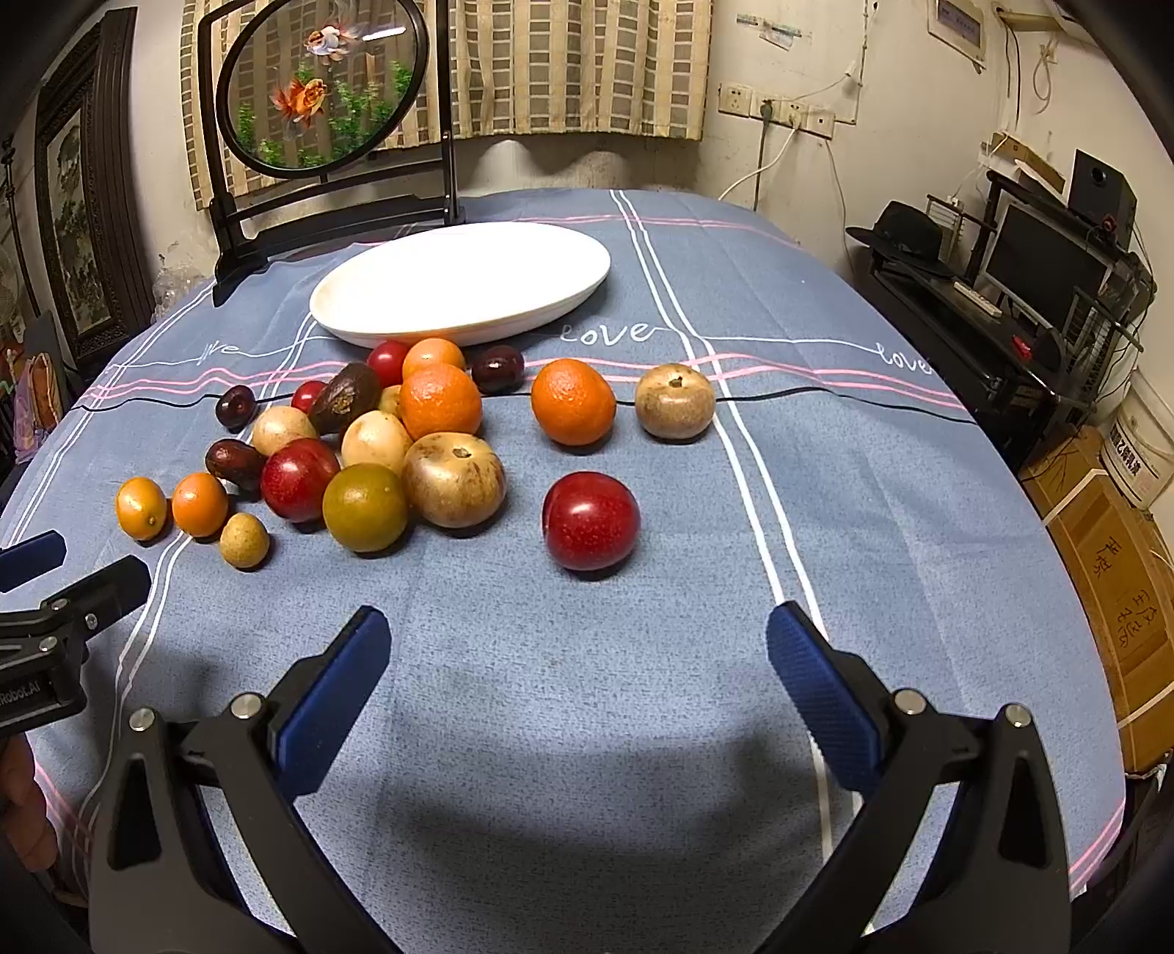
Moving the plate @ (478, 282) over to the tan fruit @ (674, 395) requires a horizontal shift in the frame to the right.
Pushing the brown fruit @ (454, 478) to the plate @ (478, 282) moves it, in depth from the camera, farther
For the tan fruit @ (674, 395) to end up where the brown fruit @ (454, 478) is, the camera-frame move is 9.6 cm to the left, 4.1 cm down and 4.2 cm back.
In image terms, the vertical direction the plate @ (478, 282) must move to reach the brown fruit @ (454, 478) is down.
